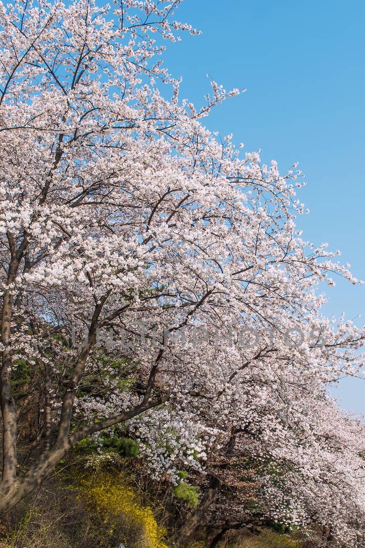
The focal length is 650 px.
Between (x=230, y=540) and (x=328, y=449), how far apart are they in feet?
79.1

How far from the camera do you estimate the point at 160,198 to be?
34.1ft

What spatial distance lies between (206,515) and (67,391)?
1818cm

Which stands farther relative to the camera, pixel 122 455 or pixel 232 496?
pixel 232 496

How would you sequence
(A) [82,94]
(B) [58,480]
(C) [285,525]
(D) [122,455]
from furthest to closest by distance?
(C) [285,525] → (D) [122,455] → (B) [58,480] → (A) [82,94]

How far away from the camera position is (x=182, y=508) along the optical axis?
25.6 meters

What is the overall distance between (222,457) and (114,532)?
192 inches

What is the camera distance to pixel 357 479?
21.9m

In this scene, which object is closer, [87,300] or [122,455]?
[87,300]

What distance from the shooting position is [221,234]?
11.1 m

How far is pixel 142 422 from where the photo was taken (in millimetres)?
13657

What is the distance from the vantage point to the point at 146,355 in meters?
13.2

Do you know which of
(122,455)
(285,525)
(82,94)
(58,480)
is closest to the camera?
(82,94)

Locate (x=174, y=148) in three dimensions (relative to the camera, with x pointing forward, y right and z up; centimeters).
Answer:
(1171, -13, 221)

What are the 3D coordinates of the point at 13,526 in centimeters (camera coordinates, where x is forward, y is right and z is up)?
(1126, -302, -451)

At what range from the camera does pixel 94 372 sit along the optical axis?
14610 mm

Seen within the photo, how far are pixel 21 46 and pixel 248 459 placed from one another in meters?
17.6

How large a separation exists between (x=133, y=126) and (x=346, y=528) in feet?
71.2

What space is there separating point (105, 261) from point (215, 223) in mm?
2439

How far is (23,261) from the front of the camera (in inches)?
543

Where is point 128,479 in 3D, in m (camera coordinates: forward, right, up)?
(21.27, -1.81, -6.92)

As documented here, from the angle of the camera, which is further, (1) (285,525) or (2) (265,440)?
(1) (285,525)

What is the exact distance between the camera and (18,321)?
13346mm
